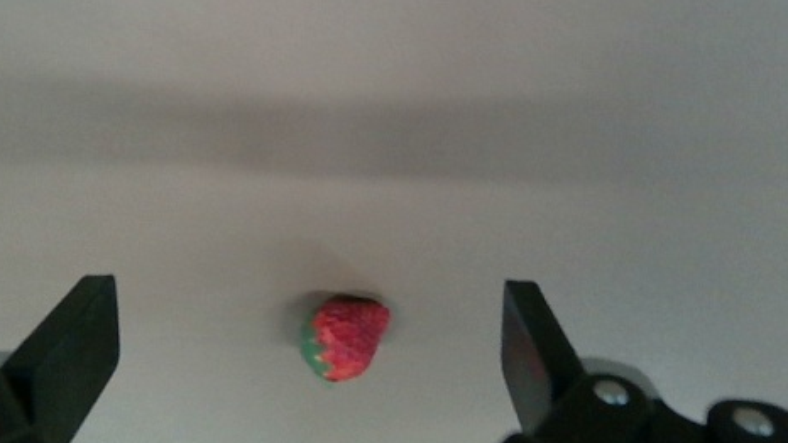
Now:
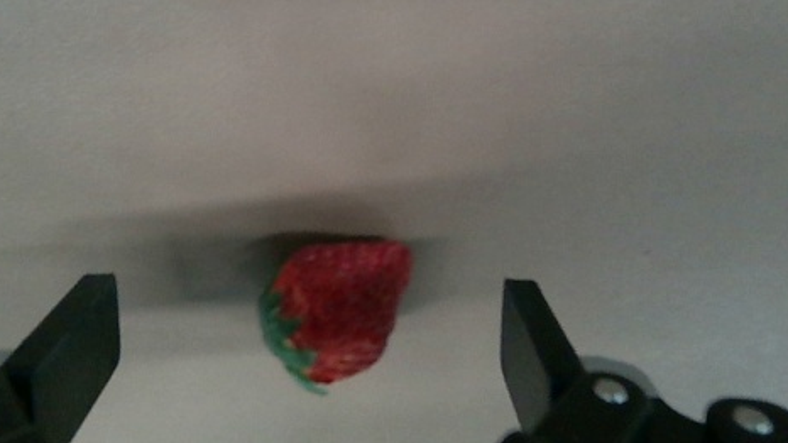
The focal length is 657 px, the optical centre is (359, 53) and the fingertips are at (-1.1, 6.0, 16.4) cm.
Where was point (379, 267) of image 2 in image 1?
[372, 321]
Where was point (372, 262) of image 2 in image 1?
[368, 317]
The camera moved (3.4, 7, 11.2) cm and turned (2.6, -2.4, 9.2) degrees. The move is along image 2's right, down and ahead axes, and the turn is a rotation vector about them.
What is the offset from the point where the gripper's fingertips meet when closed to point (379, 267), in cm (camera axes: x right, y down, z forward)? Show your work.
Match in image 1: (372, 321)
Lens distortion: small
With the camera's turn undone = (372, 321) rotated by (-2.6, 2.4, -9.2) degrees = (446, 349)
Disparity in y = 349 − 267 = 82 px
Pixels from centre = 349 − 53 = 296 px
Depth = (focal length × move down − pixels from centre × move ahead) ÷ disparity = (657 × 7 − 296 × 11.2) ÷ 82 = (4599 − 3315.2) ÷ 82 = 1283.8 ÷ 82 = 15.7 cm
Right of the camera = (x − centre x) × depth ÷ focal length = (379 − 359) × 15.7 ÷ 657 = 0.5 cm
Down from the camera = (y − centre y) × depth ÷ focal length = (267 − 53) × 15.7 ÷ 657 = 5.1 cm
Offset = (right, down, depth) − fingertips = (0.5, 5.1, 15.7) − (-1.1, 6.0, 16.4) = (1.6, -0.9, -0.7) cm
Between the fingers? yes
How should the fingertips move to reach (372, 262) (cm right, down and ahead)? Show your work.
Match in image 1: (368, 317)
Lens distortion: small
With the camera's turn undone = (368, 317) rotated by (-2.6, 2.4, -9.2) degrees = (441, 346)
Disparity in y = 346 − 262 = 84 px
Pixels from centre = 346 − 53 = 293 px
Depth = (focal length × move down − pixels from centre × move ahead) ÷ disparity = (657 × 7 − 293 × 11.2) ÷ 84 = (4599 − 3281.6) ÷ 84 = 1317.4 ÷ 84 = 15.7 cm
Right of the camera = (x − centre x) × depth ÷ focal length = (372 − 359) × 15.7 ÷ 657 = 0.3 cm
Down from the camera = (y − centre y) × depth ÷ focal length = (262 − 53) × 15.7 ÷ 657 = 5.0 cm
Offset = (right, down, depth) − fingertips = (0.3, 5.0, 15.7) − (-1.1, 6.0, 16.4) = (1.4, -1.0, -0.7) cm
Between the fingers? yes
